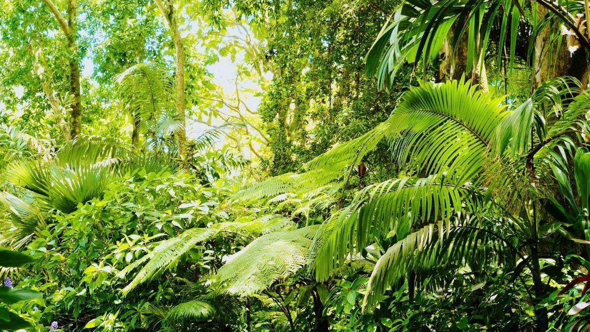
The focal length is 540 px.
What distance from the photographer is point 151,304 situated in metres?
3.70

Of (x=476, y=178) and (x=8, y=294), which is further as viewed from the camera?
(x=476, y=178)

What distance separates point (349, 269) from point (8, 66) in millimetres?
11530

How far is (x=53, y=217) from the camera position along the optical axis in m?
4.34

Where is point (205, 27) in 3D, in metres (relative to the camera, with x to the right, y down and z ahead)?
(-2.10, -3.26, 12.66)

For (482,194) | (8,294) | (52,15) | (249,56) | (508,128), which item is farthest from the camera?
(249,56)

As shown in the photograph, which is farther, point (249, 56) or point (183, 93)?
point (249, 56)

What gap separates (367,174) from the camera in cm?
629

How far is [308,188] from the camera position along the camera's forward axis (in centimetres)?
427

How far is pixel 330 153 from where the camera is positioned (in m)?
3.69

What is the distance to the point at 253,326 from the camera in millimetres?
4587

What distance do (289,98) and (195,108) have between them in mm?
8373

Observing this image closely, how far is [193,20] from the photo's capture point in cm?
1383

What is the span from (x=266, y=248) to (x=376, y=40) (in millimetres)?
1416

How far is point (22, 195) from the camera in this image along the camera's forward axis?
203 inches

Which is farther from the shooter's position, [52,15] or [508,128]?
[52,15]

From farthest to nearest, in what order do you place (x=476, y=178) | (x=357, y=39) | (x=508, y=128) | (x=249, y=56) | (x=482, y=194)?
1. (x=249, y=56)
2. (x=357, y=39)
3. (x=476, y=178)
4. (x=482, y=194)
5. (x=508, y=128)

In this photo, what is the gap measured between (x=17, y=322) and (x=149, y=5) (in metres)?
13.0

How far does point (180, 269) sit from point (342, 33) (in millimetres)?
3365

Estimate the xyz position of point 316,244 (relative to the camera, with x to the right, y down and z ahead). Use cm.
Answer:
(13, 49, 334)

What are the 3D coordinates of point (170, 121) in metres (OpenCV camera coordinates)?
(-1.25, -0.45, 5.41)

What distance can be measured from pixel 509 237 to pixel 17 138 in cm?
649

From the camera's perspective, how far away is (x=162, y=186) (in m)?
4.22
